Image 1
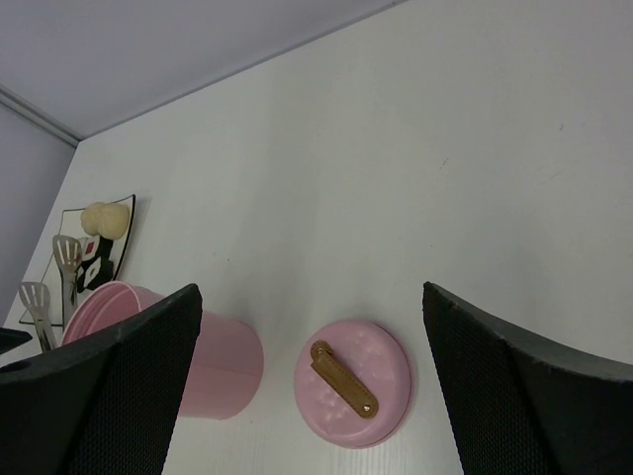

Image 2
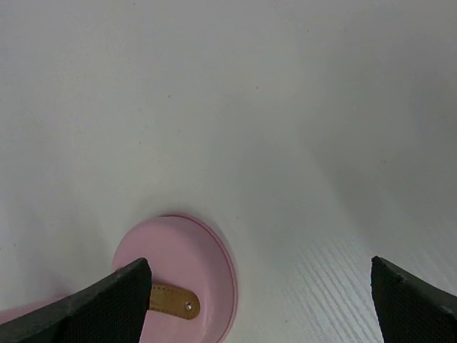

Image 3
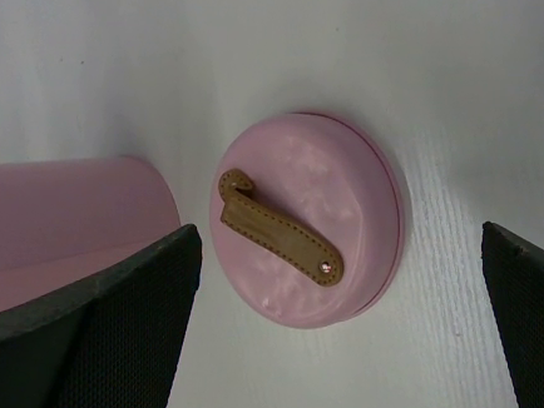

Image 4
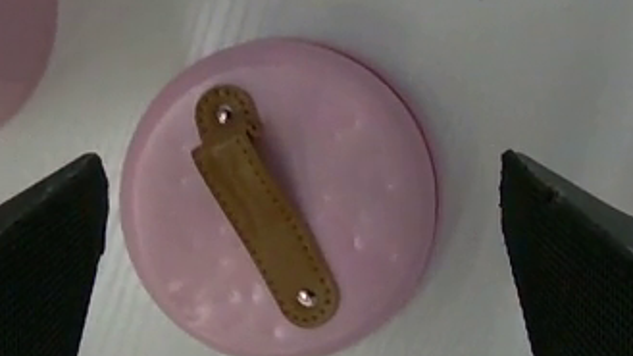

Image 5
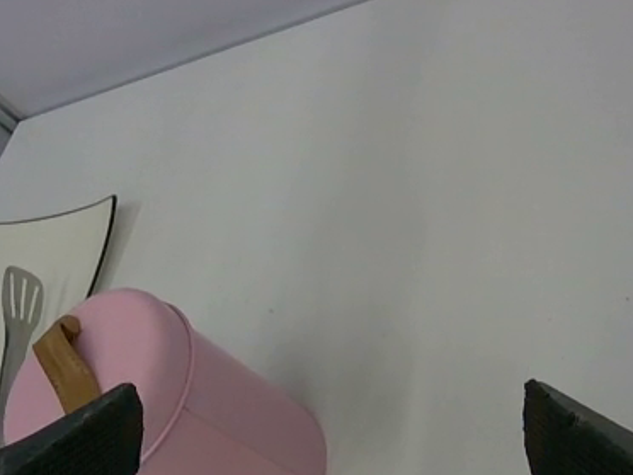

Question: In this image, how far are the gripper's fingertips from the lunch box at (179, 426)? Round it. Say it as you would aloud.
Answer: Seven inches

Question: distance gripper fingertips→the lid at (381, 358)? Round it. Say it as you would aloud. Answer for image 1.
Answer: Eight inches

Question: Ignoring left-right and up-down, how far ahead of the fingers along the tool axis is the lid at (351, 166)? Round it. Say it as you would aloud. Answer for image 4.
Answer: Two inches

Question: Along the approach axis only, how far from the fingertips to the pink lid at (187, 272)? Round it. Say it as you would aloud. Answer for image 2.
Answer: Two inches

